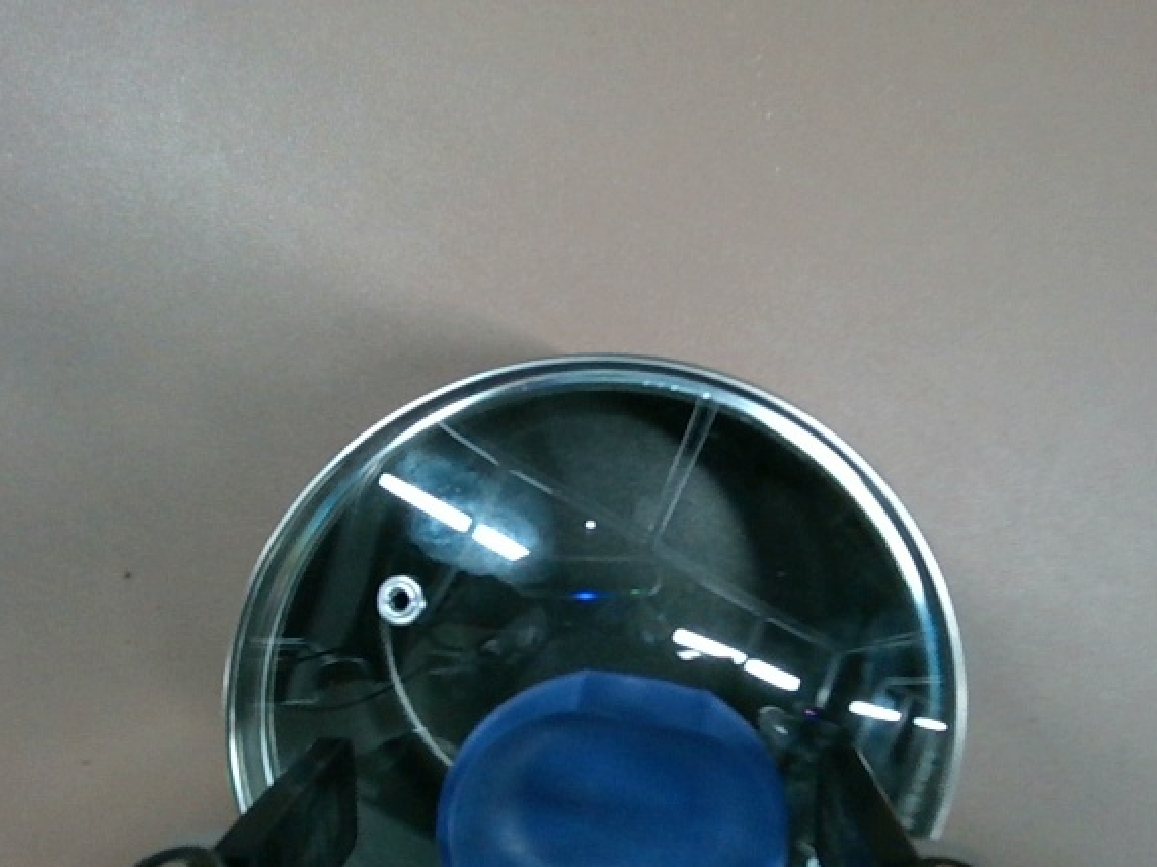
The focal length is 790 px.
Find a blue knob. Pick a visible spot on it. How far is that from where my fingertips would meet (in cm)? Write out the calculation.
Where the fingertips would meet: pixel (587, 791), depth: about 16.4 cm
Blue knob: pixel (608, 809), depth: about 13.4 cm
Forward = object depth - fingertip depth = 13.4 - 16.4 = -3.0 cm
Right of the fingertips: about 0.6 cm
Down from the fingertips: about -0.9 cm
Total distance = sqrt(forward^2 + right^2 + down^2) = sqrt((-3.0)^2 + 0.6^2 + (-0.9)^2) = 3.2 cm
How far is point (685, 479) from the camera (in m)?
0.230
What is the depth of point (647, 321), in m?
0.256
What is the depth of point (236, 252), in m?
0.247
